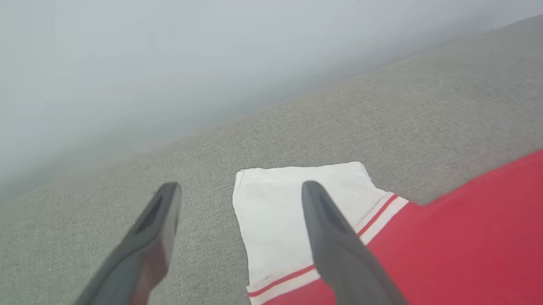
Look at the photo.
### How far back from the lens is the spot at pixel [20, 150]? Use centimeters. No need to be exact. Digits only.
42

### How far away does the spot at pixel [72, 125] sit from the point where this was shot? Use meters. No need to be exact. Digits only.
0.43

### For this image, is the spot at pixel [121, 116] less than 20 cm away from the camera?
no

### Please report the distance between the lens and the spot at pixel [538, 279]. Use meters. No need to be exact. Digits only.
0.26

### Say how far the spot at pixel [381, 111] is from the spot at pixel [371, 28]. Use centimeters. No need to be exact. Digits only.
21

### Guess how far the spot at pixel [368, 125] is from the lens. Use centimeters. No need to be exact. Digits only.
37

